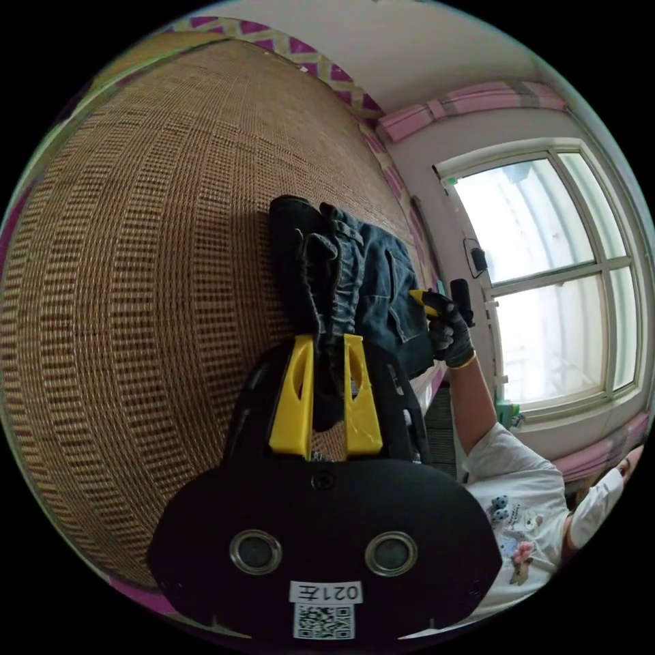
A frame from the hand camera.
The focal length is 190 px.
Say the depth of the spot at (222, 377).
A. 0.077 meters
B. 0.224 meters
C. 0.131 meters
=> C
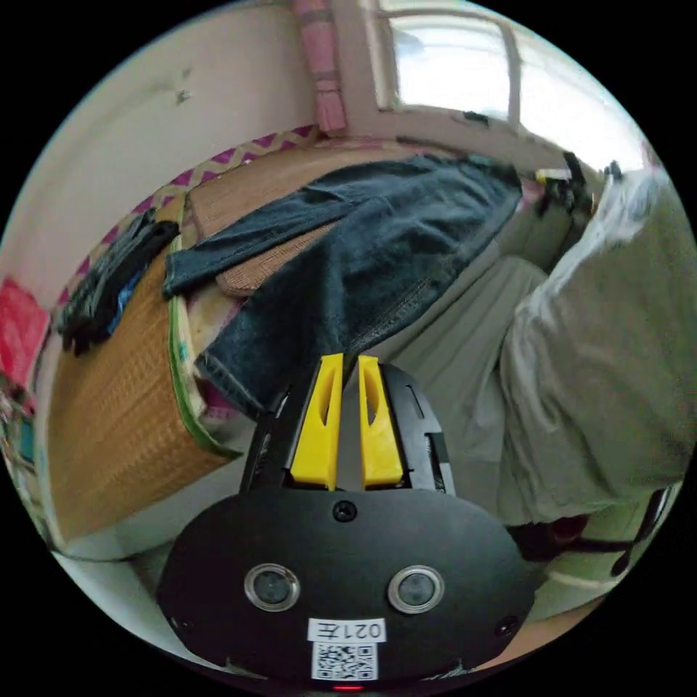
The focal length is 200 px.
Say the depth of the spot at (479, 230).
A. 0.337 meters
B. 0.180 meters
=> A
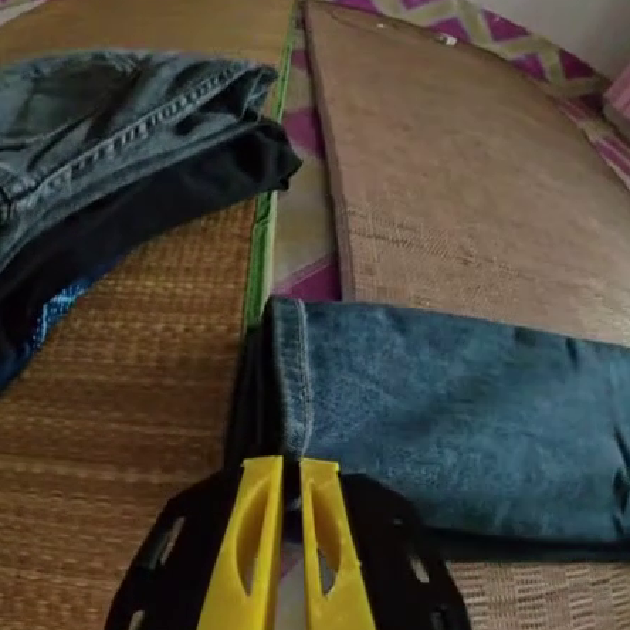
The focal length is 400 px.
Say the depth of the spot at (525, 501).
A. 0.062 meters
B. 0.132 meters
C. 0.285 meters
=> C
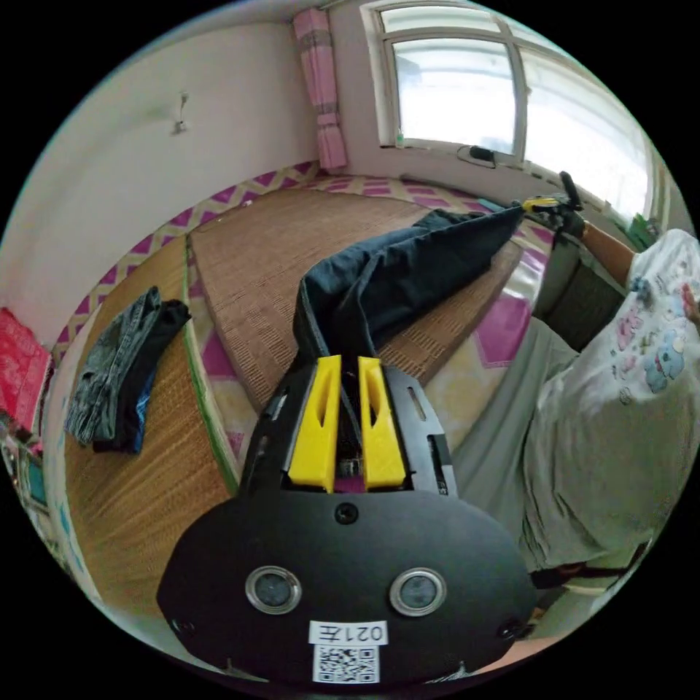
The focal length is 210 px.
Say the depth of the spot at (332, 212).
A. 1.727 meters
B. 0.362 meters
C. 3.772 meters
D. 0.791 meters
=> D
